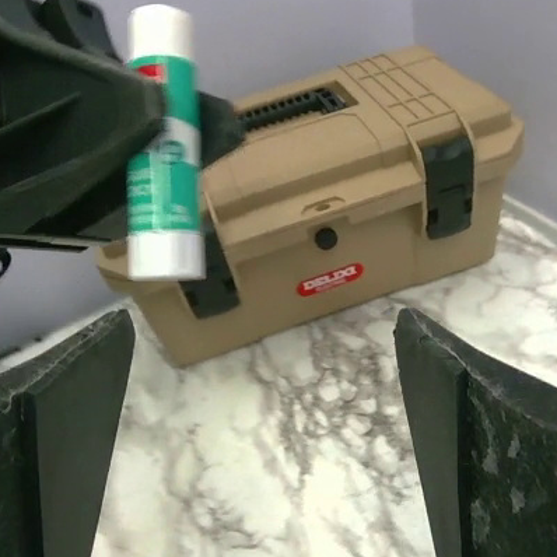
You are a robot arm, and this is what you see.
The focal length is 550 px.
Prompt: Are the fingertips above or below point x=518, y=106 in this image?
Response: The fingertips appear below point x=518, y=106 in the image.

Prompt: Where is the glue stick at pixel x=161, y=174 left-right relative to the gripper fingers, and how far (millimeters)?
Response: Looks like 26 millimeters left.

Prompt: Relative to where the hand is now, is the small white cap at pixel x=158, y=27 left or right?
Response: Going by the photo, left.

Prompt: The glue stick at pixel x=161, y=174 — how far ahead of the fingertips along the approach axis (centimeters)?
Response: Approximately 2.8 centimeters.

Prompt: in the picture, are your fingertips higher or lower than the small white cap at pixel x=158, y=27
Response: In the picture, the fingertips appear lower than the small white cap at pixel x=158, y=27.

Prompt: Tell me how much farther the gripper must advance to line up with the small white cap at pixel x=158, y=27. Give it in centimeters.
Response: Still 6.1 centimeters.

